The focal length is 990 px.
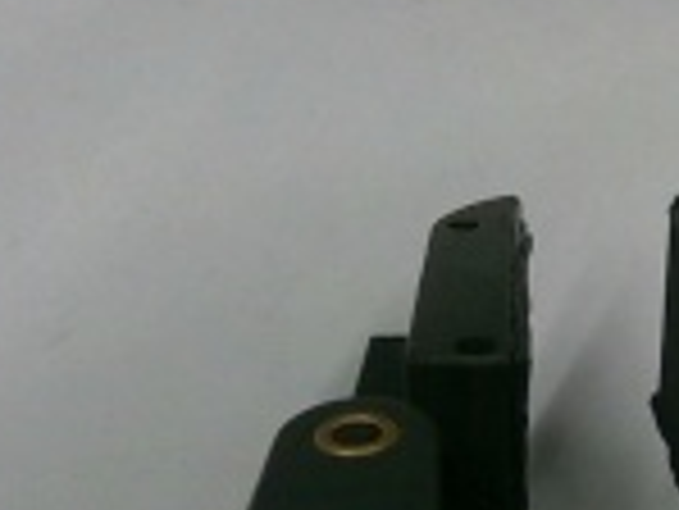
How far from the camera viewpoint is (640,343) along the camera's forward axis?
4.64 inches

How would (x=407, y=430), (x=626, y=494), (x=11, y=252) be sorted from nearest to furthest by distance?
(x=407, y=430) < (x=626, y=494) < (x=11, y=252)

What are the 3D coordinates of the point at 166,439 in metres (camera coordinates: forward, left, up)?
(0.119, 0.019, -0.022)

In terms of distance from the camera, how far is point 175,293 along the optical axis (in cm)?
13.0

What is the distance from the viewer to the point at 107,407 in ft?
0.401

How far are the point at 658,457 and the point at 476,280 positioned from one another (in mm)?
38

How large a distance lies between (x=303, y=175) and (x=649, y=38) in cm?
5.6

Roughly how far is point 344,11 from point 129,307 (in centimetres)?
5.6

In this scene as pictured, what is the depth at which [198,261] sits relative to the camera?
0.132 m

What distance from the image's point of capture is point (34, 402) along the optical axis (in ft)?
0.406

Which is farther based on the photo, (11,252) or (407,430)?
(11,252)

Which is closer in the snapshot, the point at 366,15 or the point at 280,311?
the point at 280,311

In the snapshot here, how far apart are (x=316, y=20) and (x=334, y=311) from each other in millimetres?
50

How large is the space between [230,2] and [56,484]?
3.01 inches

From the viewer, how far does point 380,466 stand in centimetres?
7.0

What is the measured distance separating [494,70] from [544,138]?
1.4 cm

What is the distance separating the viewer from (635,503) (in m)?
0.107

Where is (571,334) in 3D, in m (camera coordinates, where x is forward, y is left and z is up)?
(0.120, -0.029, -0.010)

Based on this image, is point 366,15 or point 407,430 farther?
point 366,15

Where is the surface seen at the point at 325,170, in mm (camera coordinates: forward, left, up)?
(138, 1, 11)

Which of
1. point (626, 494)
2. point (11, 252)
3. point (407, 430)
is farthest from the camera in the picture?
point (11, 252)

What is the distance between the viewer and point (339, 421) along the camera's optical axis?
0.076 m

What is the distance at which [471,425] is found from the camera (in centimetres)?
7.7
